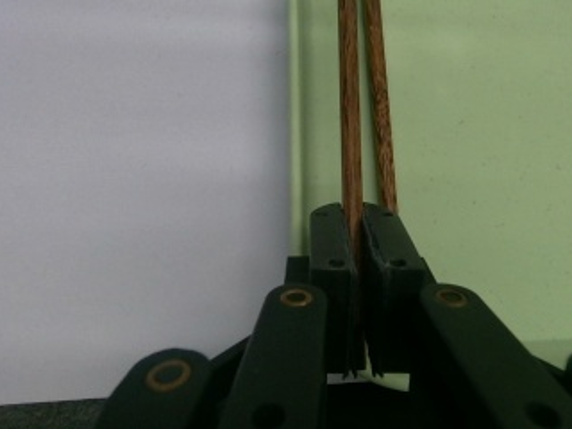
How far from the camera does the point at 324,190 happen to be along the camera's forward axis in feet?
0.396

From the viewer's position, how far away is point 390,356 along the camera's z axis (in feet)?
0.252

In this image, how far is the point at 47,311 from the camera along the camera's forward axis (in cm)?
11.1

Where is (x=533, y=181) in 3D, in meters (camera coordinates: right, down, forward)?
(0.087, -0.012, 0.131)

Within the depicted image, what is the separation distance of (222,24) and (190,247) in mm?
80

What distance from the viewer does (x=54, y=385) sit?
107mm

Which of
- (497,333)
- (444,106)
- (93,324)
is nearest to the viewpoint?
(497,333)

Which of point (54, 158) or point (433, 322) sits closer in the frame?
point (433, 322)

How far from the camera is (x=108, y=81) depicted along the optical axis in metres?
0.130

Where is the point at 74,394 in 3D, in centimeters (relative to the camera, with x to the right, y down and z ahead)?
(-5.6, 4.8, 10.6)

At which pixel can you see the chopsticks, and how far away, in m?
[351, 108], 0.109 m

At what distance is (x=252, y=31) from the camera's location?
13.9 cm

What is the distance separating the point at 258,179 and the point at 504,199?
0.277 feet

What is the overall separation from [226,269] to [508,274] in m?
0.091

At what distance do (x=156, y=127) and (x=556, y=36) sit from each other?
0.157 m

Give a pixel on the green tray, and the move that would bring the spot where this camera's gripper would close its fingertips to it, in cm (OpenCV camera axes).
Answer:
(542, 179), offset (7.4, -2.0, 1.8)

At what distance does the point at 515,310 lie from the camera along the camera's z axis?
4.71 inches

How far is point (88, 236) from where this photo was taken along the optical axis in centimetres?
11.7

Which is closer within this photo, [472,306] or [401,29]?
[472,306]
